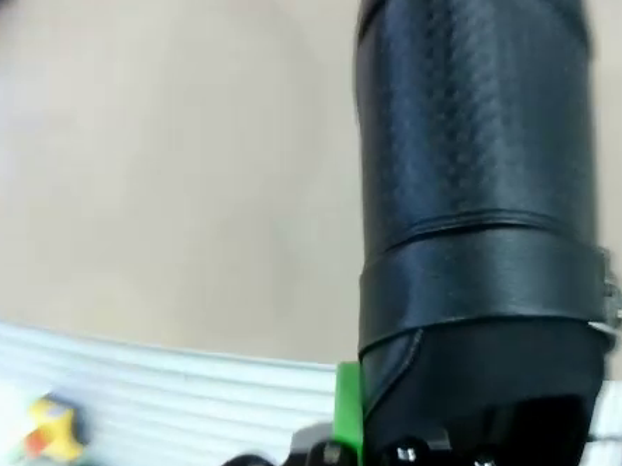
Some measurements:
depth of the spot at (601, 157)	12 inches
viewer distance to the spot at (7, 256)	19 inches
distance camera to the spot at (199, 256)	16 inches
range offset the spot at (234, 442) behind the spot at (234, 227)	9 inches
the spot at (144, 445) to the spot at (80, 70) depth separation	11 inches
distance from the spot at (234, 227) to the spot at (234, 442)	14 inches
